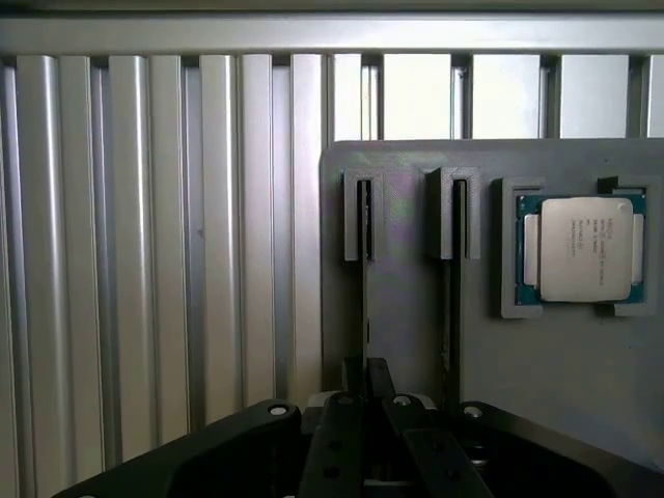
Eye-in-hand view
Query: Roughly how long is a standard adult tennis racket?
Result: about 69 centimetres
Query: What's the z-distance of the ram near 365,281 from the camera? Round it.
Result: The ram near 365,281 sits about 17 cm away.
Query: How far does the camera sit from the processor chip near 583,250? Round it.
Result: About 16 cm from the camera.
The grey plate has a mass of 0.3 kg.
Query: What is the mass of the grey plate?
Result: The grey plate has a mass of 0.3 kg.
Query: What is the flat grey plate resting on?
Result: The grey plate is resting on a ridged metal surface.
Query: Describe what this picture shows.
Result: A black gripper reaches over a grey plate with slotted holders and a computer processor, all resting on a ridged metal surface.
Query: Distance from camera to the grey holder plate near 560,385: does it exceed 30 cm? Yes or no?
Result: No
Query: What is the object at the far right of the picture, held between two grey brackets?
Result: a computer processor chip
